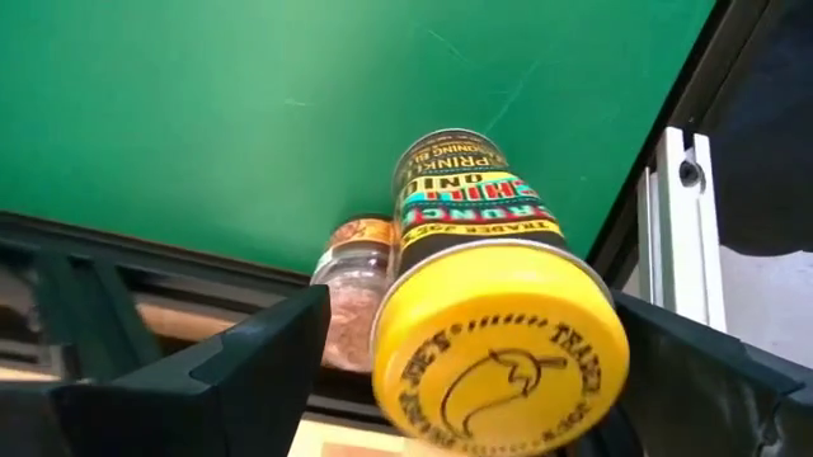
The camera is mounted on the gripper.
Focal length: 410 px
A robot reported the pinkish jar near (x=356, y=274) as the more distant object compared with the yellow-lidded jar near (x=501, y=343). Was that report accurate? Yes.
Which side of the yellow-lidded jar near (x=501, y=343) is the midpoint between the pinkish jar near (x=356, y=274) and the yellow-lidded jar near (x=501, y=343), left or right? Left.
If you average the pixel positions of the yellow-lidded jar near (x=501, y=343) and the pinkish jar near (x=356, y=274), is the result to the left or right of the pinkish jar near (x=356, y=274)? Right.
